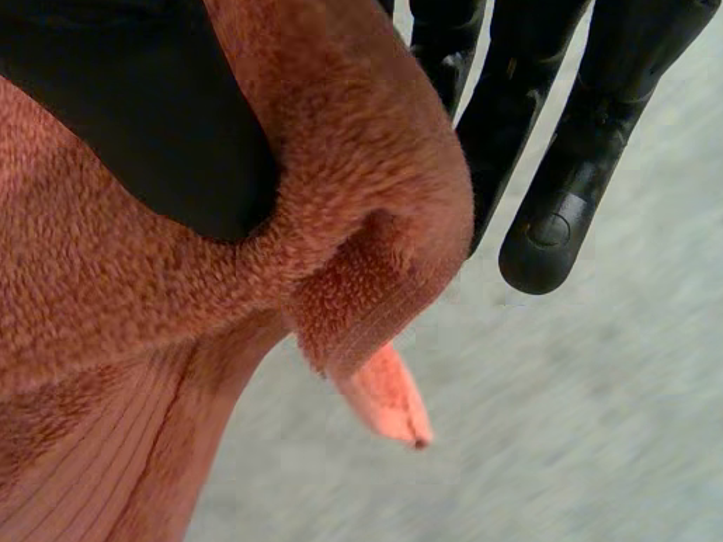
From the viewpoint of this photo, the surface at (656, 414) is 14 in away.
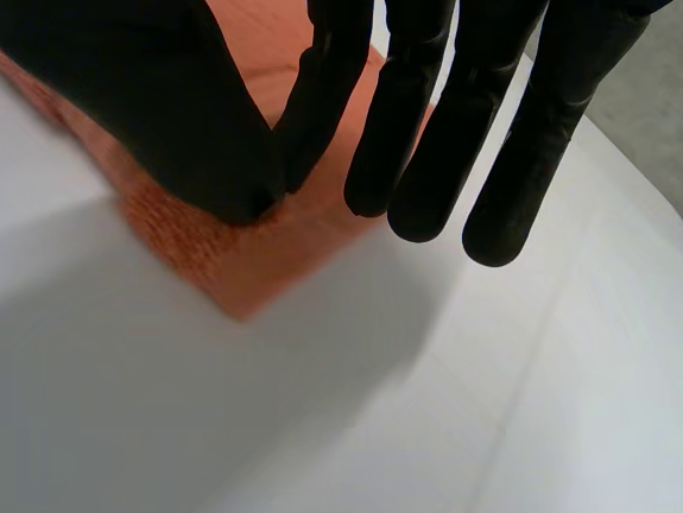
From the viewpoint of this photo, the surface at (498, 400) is 7 in away.
